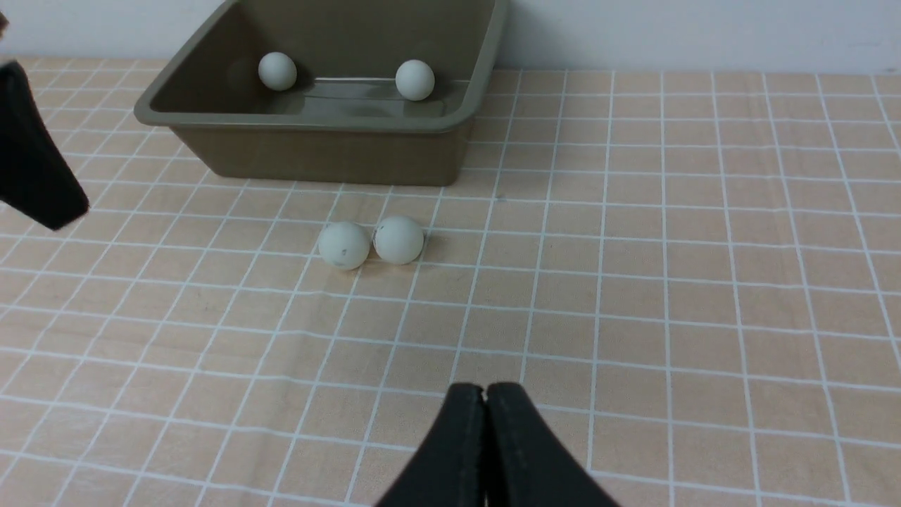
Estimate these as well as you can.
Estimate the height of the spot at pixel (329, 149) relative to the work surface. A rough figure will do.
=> approximately 2 inches
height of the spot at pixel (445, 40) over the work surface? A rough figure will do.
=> approximately 2 inches
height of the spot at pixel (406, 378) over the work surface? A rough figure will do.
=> approximately 0 inches
